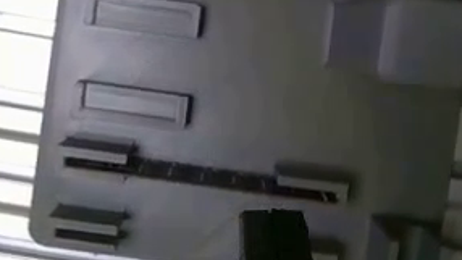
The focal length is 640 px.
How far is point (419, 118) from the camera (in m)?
0.338
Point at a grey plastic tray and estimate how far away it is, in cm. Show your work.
Pixel: (252, 60)
Edges: (53, 46), (460, 101)
Span in pixels = √((460 − 53)² + (101 − 46)²) = 411 px
Physical span ≈ 21.6 cm
Depth = focal length × physical span ÷ span in pixels = 640 × 21.6 ÷ 411 = 33.6 cm
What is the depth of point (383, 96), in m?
0.337
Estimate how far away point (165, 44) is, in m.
0.333
